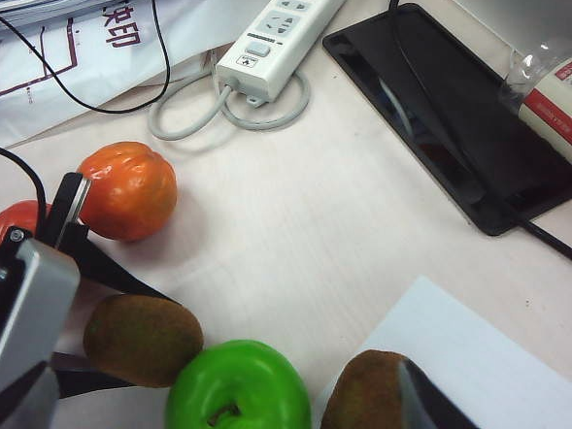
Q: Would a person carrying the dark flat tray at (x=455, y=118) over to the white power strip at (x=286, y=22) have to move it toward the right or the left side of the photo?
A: left
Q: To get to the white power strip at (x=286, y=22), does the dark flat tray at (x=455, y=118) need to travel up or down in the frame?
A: up
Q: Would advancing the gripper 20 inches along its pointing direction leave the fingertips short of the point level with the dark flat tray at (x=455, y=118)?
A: no
